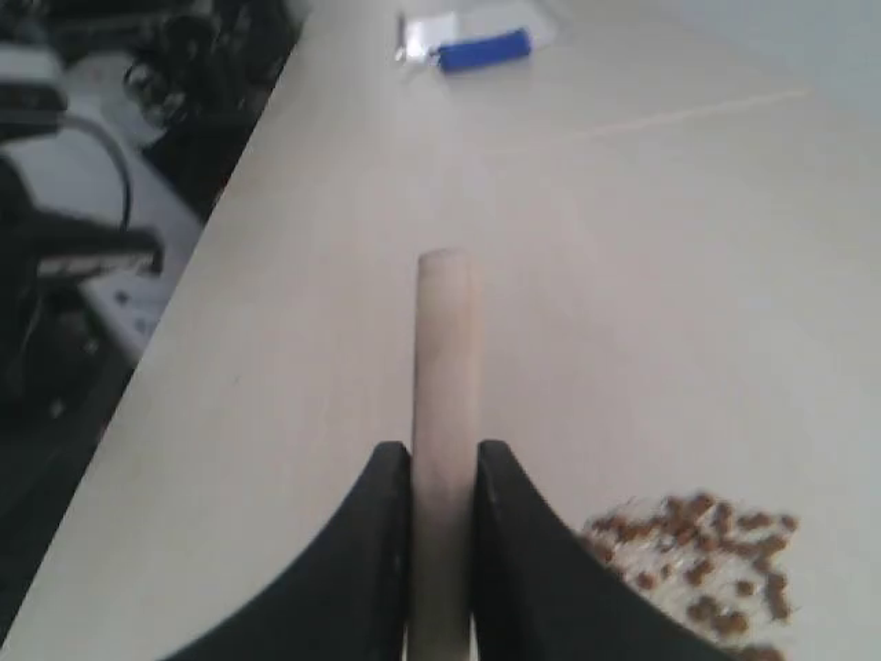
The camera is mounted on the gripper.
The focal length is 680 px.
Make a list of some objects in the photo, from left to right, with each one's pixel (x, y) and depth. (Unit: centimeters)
blue object: [515, 44], 110.8 cm
small brown piece: [627, 533], 34.6 cm
small brown piece: [701, 503], 35.3 cm
small brown piece: [705, 543], 33.4 cm
small brown piece: [744, 588], 31.2 cm
small brown piece: [777, 581], 31.3 cm

